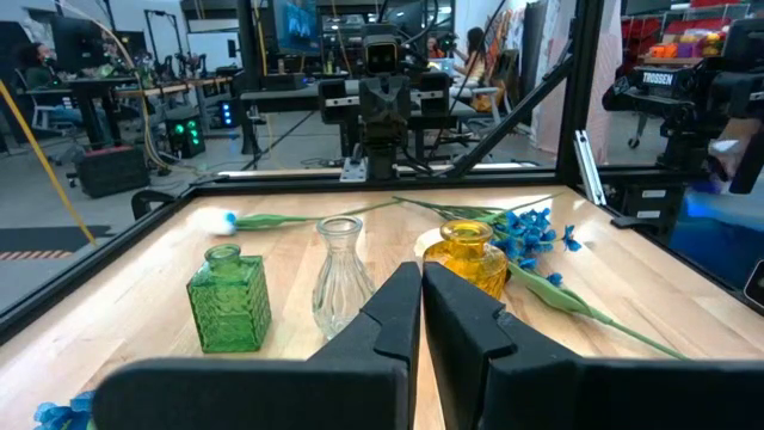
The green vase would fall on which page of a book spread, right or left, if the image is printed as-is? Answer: left
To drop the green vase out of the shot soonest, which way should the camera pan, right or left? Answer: right
